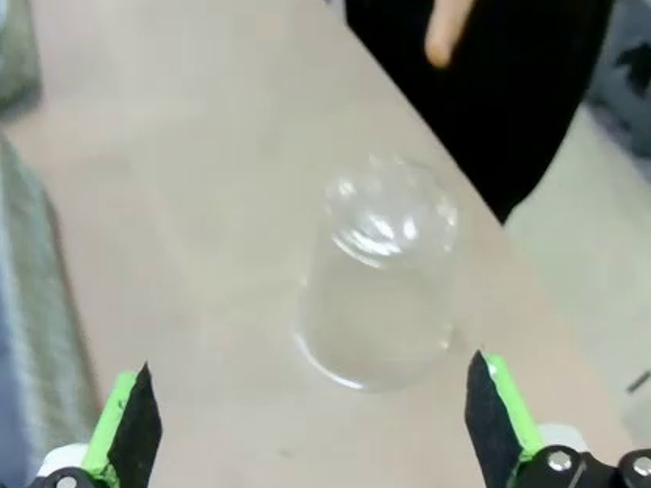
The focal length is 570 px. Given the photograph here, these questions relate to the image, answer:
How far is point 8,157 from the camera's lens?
12.09 inches

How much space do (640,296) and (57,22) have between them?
1420mm

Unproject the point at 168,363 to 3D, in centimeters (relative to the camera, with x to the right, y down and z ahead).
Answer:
(-8.5, 6.6, 30.2)

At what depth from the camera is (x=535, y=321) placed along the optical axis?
0.32 meters

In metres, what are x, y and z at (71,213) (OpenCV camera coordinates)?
(-0.171, -0.020, 0.361)

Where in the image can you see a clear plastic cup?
(379,279)

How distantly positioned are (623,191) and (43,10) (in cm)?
155.4

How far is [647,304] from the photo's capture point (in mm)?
1323

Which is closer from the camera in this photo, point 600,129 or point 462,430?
point 462,430

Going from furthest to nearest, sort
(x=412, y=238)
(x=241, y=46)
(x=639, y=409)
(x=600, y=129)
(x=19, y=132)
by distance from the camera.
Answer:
(x=600, y=129) > (x=639, y=409) > (x=241, y=46) > (x=19, y=132) > (x=412, y=238)

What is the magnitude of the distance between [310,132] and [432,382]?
19.8 centimetres

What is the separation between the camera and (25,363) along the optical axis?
217mm

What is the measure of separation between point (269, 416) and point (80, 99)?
30.4 cm

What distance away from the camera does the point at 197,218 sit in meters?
0.36

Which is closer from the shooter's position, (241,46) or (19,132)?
(19,132)

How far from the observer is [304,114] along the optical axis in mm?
413

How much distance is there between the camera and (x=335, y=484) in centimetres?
26.7

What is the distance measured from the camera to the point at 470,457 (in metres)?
0.27
